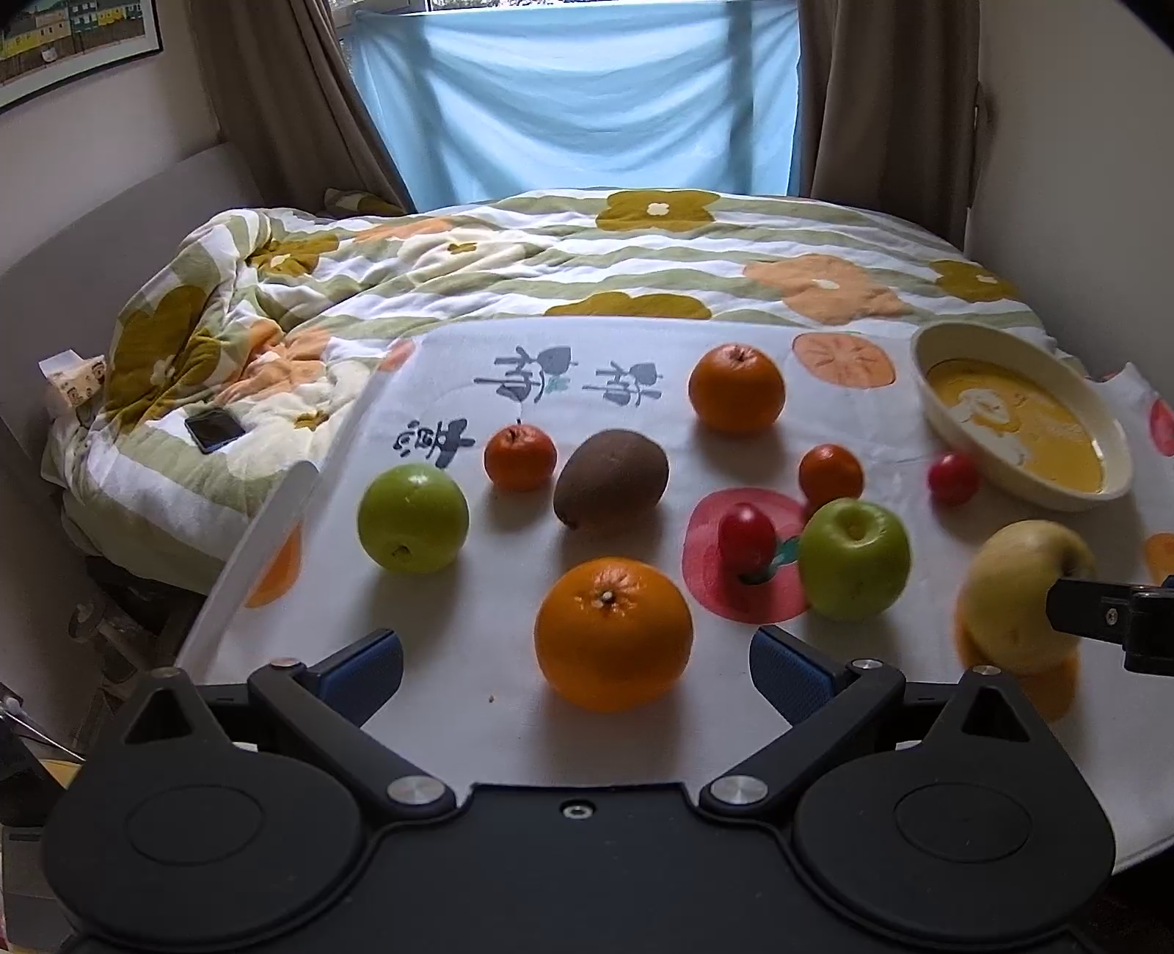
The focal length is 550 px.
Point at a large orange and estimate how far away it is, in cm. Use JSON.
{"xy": [613, 633], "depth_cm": 18.8}
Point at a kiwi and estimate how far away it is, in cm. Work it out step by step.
Position in the image: (611, 478)
Endpoints: (555, 485), (668, 464)
Apparent size = √((668 − 555)² + (485 − 464)²) = 115 px
Real size ≈ 5.9 cm
Depth = focal length × real size ÷ apparent size = 550 × 5.9 ÷ 115 = 28.2 cm
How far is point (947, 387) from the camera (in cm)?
33.2
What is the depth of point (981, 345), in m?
0.346
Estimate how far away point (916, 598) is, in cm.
23.2
